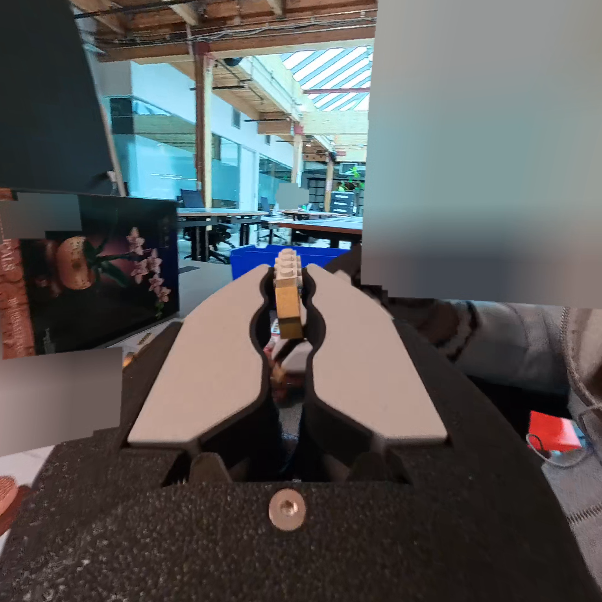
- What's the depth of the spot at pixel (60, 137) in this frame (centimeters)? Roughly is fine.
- It's roughly 45 centimeters from the lens.
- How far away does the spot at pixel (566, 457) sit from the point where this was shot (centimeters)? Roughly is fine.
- It's roughly 23 centimeters from the lens.
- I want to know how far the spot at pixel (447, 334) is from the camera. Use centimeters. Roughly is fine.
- It's roughly 30 centimeters from the lens.
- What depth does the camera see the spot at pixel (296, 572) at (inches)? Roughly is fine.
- Somewhere near 2 inches.
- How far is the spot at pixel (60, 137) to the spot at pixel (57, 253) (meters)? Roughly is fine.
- About 0.24 meters, straight-line.
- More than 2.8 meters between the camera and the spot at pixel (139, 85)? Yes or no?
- Yes.
